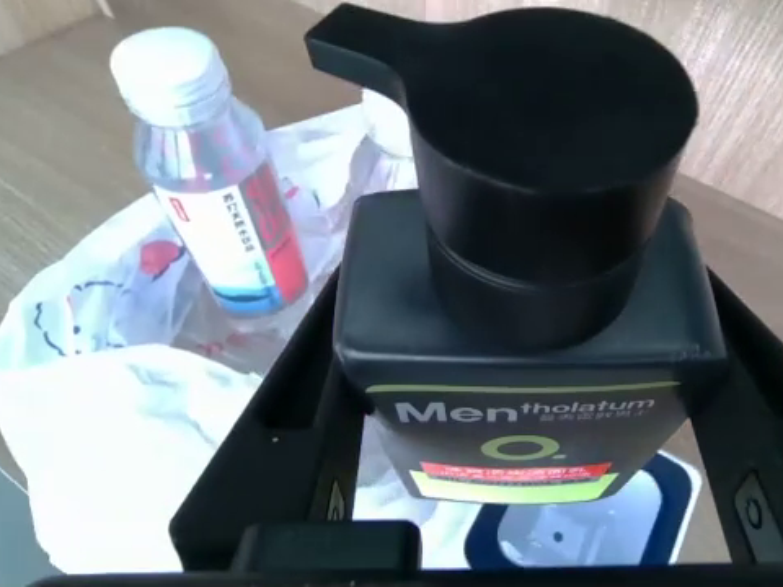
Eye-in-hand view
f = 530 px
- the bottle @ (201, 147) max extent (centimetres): 13.5
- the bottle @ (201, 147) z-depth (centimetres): 19.3
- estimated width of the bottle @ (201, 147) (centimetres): 4.7
